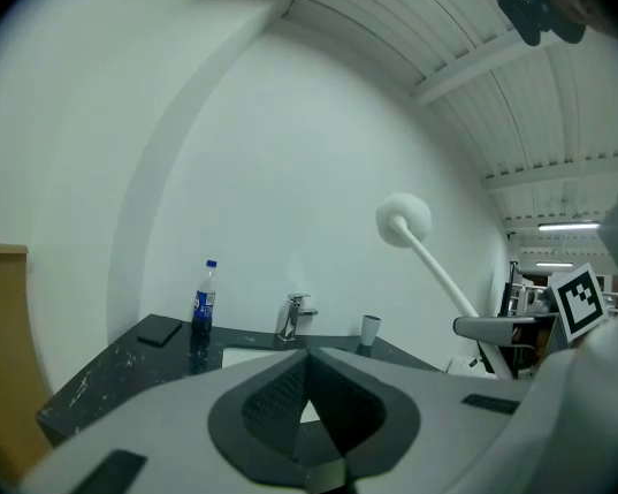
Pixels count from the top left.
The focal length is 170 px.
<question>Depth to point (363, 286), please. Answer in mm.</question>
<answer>approx. 932 millimetres</answer>
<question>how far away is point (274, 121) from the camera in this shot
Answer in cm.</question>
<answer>approx. 75.6 centimetres</answer>
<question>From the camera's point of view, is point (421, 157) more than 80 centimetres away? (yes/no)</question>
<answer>yes</answer>
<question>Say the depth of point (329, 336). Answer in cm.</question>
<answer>approx. 82.5 centimetres</answer>
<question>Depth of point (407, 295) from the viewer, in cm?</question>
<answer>approx. 109.2 centimetres</answer>
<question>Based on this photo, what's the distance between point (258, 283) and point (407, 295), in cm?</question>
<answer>approx. 100.7 centimetres</answer>
